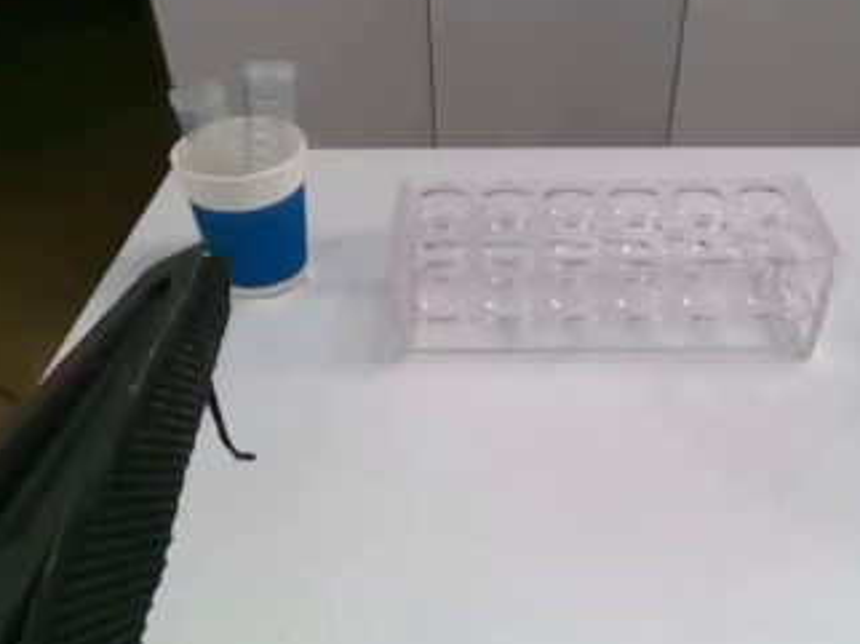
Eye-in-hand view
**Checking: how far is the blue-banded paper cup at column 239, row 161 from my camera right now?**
501 mm

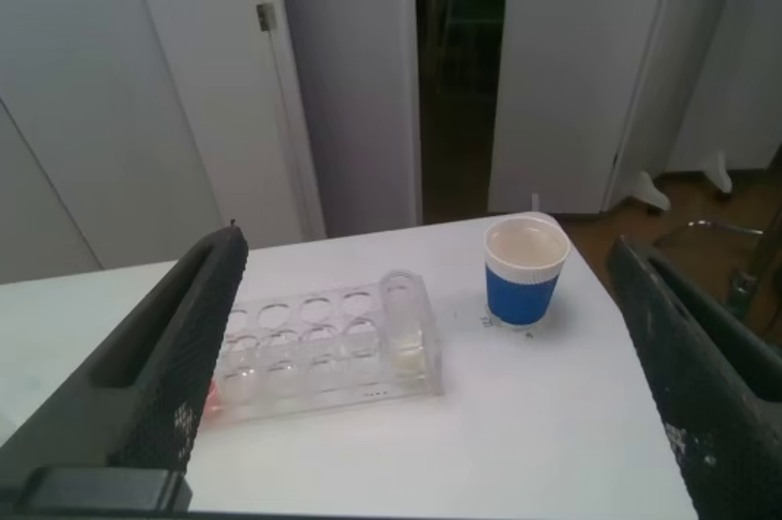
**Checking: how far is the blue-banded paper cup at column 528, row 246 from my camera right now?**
437 mm

